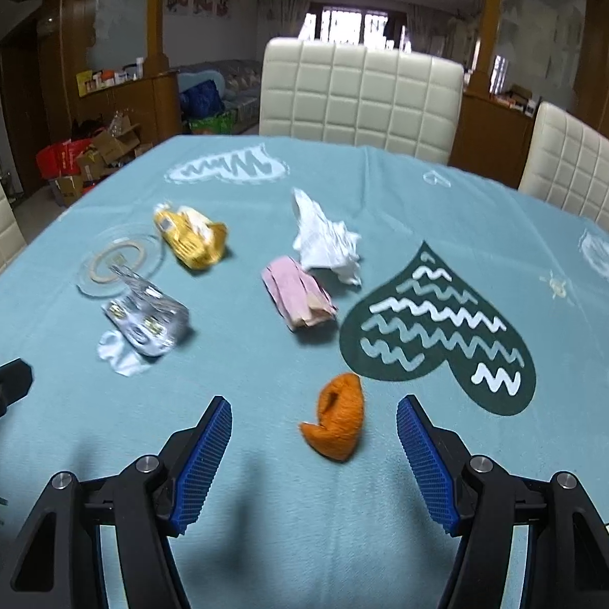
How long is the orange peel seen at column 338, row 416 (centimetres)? Estimated 3.9 centimetres.
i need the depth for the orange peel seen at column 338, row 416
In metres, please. 0.134 metres or so.
